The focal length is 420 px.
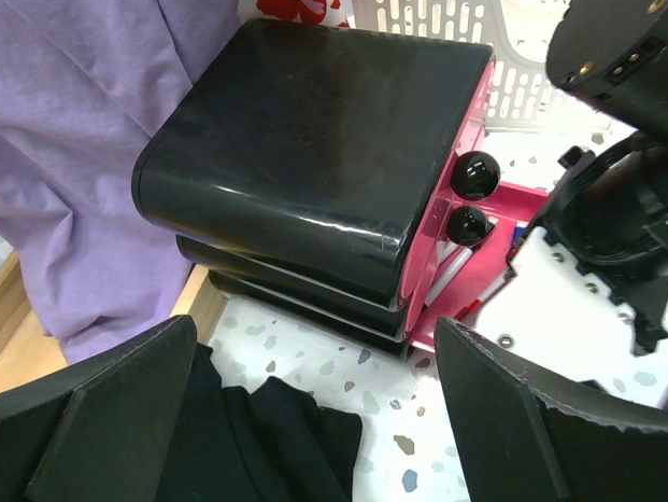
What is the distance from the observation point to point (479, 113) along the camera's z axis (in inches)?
10.74

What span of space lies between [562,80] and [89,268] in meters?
0.402

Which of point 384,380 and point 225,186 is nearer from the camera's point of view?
point 225,186

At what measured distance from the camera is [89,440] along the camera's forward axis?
8.4 centimetres

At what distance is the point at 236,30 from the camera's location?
0.318 meters

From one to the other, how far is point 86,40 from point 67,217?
18.7 cm

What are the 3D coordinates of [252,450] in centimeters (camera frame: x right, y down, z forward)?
(-5.5, 13.4, 27.9)

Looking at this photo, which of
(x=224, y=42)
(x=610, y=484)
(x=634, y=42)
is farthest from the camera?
(x=224, y=42)

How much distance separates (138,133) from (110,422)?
27.0 centimetres

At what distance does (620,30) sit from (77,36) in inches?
10.84

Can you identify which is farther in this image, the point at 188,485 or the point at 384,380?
the point at 384,380

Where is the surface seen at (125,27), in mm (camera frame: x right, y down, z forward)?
(-121, -130, 244)

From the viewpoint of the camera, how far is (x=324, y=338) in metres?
0.386

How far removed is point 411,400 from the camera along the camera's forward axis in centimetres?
34.4

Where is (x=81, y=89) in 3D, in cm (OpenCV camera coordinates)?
(-17.1, -10.9, 28.4)

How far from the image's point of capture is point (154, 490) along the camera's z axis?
0.114 m

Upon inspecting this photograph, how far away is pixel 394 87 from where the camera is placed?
0.264 metres

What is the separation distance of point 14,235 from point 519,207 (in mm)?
476

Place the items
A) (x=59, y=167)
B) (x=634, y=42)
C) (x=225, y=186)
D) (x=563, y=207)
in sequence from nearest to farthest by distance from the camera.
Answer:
(x=634, y=42) → (x=563, y=207) → (x=225, y=186) → (x=59, y=167)

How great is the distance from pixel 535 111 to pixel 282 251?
334 mm

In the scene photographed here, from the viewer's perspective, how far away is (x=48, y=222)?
0.382 m

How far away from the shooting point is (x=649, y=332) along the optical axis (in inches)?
7.34

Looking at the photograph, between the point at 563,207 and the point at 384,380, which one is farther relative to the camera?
the point at 384,380
